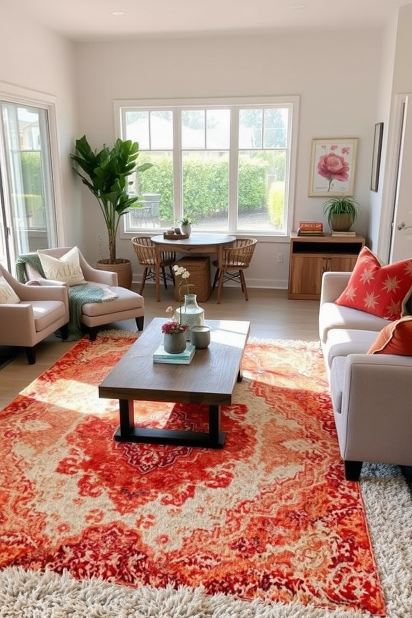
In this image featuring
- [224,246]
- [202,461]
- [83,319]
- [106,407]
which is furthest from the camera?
[224,246]

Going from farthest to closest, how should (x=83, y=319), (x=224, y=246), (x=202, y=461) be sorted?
(x=224, y=246) > (x=83, y=319) > (x=202, y=461)

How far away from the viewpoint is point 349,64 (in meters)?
6.22

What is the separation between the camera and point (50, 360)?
4.47 m

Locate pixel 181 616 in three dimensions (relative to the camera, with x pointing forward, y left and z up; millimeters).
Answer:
(1935, 86, -1095)

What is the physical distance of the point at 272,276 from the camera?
22.8ft

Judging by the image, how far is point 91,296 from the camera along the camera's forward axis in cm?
501

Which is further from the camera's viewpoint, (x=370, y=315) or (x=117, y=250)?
(x=117, y=250)

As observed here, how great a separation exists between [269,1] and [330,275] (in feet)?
8.14

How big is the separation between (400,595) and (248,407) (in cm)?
167

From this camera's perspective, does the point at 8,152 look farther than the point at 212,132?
No

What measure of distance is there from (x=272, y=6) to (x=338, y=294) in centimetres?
270

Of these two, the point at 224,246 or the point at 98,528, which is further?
the point at 224,246

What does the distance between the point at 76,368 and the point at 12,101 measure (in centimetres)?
278

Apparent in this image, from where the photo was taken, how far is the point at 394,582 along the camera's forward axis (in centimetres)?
209

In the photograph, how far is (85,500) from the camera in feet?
8.53

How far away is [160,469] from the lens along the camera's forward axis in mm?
2872

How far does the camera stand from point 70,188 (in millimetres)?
6644

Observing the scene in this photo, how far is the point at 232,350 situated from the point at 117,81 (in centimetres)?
452

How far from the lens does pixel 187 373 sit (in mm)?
3140

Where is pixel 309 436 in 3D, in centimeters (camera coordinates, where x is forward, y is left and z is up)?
(322, -61, -75)

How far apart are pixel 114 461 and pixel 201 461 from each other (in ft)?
1.55

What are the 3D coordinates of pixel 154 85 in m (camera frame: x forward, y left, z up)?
(6.59, 0.61, 2.66)
